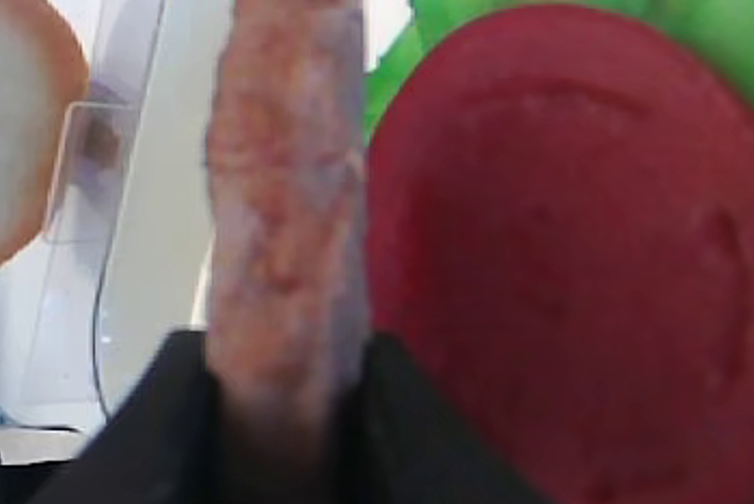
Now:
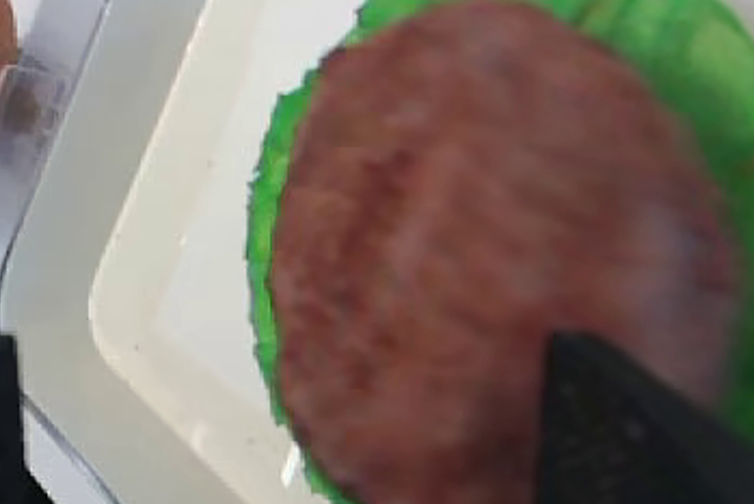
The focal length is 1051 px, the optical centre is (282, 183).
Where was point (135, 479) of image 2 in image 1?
out of view
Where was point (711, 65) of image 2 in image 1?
out of view
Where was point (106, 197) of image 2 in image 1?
[191, 229]
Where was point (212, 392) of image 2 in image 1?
hidden
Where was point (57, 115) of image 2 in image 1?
[126, 150]
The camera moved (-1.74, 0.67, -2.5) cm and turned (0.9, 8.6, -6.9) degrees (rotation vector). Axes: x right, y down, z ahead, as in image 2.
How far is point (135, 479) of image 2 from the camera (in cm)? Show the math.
Match in image 1: out of view, so can't triangulate
Depth by eye ≈ 26.5 cm
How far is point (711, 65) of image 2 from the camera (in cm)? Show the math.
Match in image 1: out of view, so can't triangulate
Depth by eye ≈ 16.8 cm
